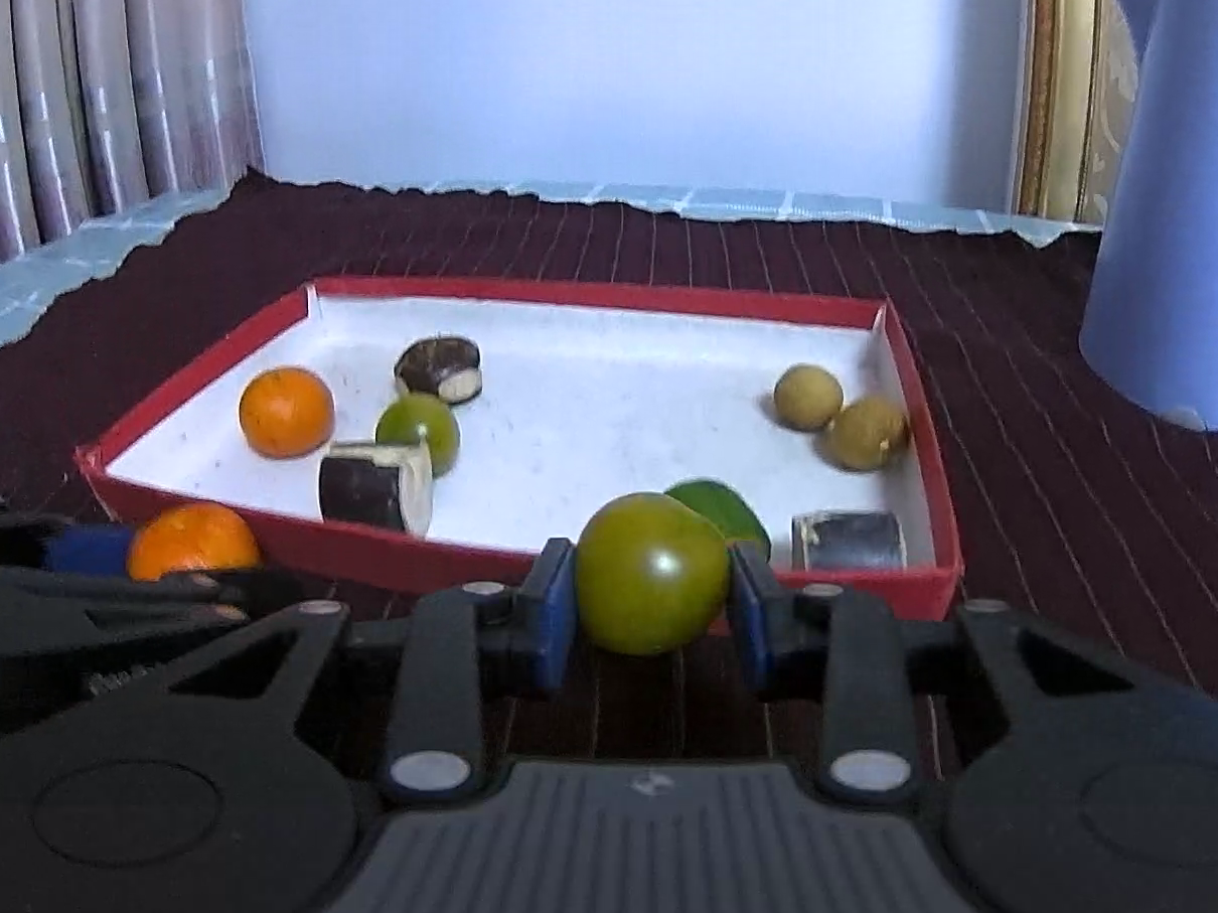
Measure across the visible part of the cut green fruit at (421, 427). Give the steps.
Actual size ≈ 3.2 cm
Edge pixels: (386, 407), (458, 449)
Apparent size = sqrt((458 - 386)^2 + (449 - 407)^2) = 83 px
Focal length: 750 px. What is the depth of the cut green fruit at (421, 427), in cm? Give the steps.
Depth = focal length * actual size / apparent size = 750 * 3.2 / 83 = 28.9 cm
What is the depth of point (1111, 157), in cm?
63.7
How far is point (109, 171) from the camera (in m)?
0.880
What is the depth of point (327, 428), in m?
0.300
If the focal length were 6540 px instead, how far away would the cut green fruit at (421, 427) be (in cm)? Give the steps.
Depth = focal length * actual size / apparent size = 6540 * 3.2 / 83 = 252.1 cm
